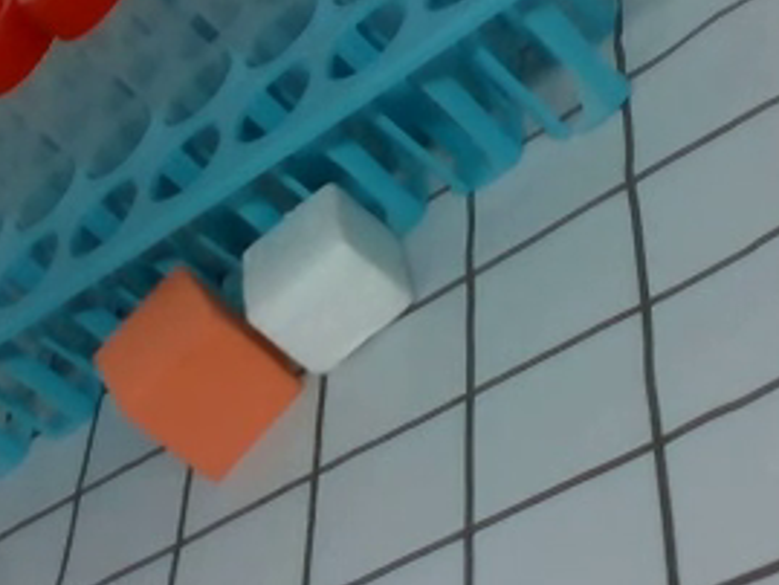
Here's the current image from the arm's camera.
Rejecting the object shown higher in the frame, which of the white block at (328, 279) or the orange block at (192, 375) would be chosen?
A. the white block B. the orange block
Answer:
B. the orange block
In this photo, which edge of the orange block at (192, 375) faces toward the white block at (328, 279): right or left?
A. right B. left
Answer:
A. right
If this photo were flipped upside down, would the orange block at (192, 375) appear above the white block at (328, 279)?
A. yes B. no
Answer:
A. yes
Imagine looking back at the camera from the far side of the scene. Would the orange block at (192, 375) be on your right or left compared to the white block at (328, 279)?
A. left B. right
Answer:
B. right
